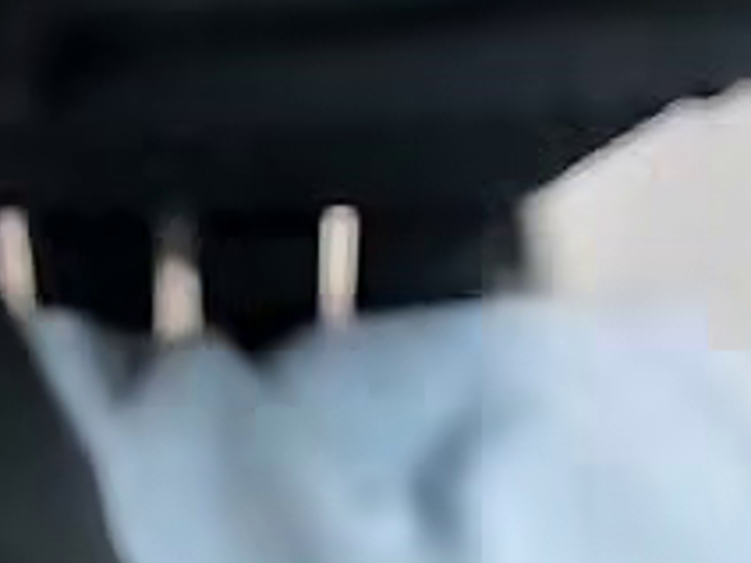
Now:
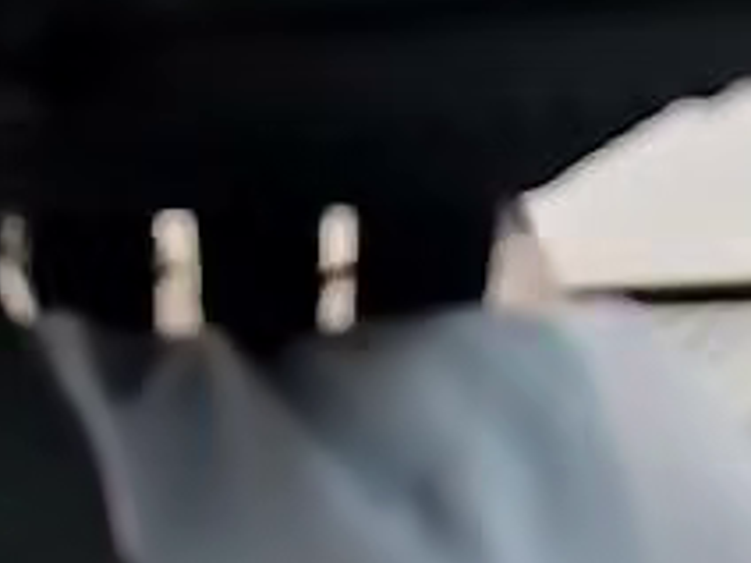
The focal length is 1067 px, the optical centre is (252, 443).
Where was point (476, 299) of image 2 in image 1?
on the gripper
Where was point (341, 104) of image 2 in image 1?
on the gripper
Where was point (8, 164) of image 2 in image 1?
on the gripper
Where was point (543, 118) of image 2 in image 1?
on the gripper
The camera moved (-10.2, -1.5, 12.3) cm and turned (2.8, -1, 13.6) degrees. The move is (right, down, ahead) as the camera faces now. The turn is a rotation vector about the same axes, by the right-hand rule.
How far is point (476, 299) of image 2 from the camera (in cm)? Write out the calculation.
Match in image 1: it moves with the camera, so can't triangulate
Estimated depth ≈ 10.3 cm
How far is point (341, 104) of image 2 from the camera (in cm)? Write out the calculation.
Match in image 1: it moves with the camera, so can't triangulate
Estimated depth ≈ 6.3 cm
